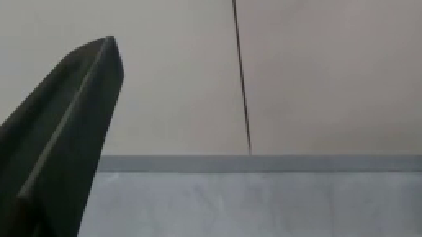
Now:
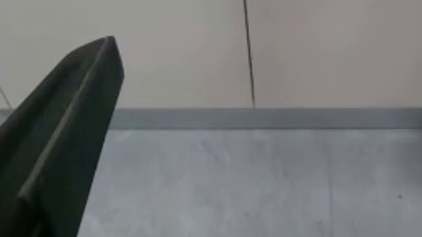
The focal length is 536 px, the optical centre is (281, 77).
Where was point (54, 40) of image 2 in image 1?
[29, 86]
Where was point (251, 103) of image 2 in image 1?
[246, 149]
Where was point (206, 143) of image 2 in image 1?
[200, 188]
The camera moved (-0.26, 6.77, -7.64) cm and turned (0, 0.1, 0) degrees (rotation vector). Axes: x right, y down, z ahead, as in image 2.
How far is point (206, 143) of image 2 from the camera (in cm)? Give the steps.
Match in image 1: (200, 188)
Lens distortion: small
Corrected for the turn = (200, 188) rotated by (0, -0.1, 0) degrees = (199, 188)
Disparity in y = 188 − 143 = 45 px
Pixels from centre = 188 − 77 = 111 px
Depth = (focal length × move down − pixels from centre × move ahead) ÷ disparity = (536 × 6.77 − 111 × (-7.64)) ÷ 45 = (3628.72 − (-848.04)) ÷ 45 = 4476.76 ÷ 45 = 99.5 cm
